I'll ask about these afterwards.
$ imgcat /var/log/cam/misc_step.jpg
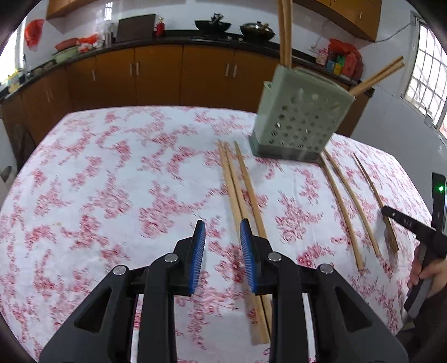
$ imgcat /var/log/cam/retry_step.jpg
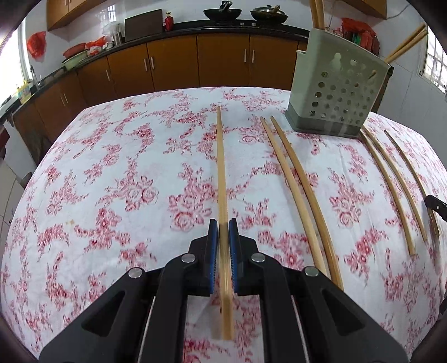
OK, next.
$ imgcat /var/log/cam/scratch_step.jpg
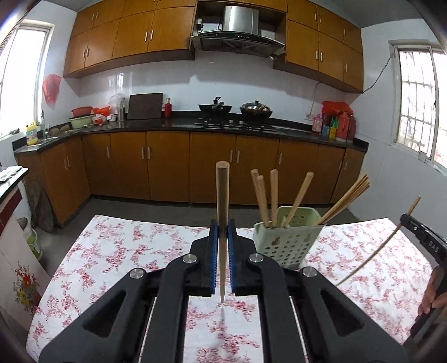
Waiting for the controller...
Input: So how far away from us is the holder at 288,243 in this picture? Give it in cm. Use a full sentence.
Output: The range from the camera to the holder at 288,243 is 30 cm.
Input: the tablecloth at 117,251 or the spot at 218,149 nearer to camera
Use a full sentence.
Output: In the comparison between the tablecloth at 117,251 and the spot at 218,149, the closer to the camera is the tablecloth at 117,251.
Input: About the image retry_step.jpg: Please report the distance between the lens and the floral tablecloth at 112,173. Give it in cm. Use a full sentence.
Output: The camera sees the floral tablecloth at 112,173 at a depth of 17 cm.
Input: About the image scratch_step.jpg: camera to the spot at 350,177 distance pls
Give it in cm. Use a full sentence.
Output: Along the camera's viewing axis, the spot at 350,177 is 159 cm out.
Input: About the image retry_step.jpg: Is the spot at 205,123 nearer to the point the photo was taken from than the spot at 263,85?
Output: yes
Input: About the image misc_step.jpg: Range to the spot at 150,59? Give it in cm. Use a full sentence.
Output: Looking through the camera, the spot at 150,59 is about 97 cm away.
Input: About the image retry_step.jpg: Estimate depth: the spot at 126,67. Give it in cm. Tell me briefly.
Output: The depth of the spot at 126,67 is 99 cm.
